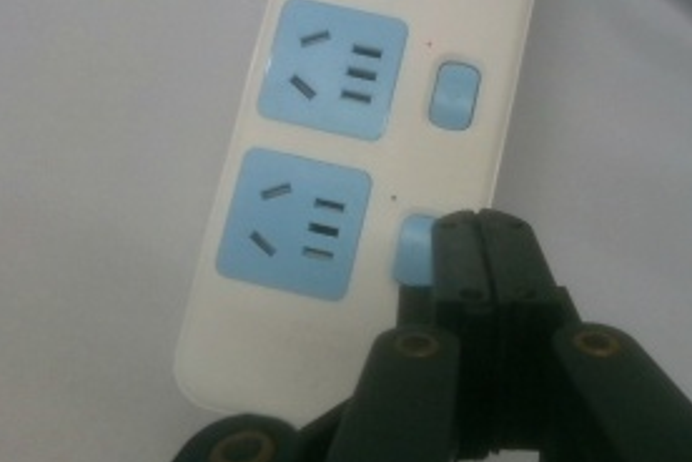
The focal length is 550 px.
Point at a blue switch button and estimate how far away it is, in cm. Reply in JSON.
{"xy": [457, 86], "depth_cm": 14.5}
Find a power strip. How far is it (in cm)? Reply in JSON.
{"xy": [374, 116], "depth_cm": 14.4}
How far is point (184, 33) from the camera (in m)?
0.175
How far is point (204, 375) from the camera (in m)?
0.136
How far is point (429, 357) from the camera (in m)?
0.070
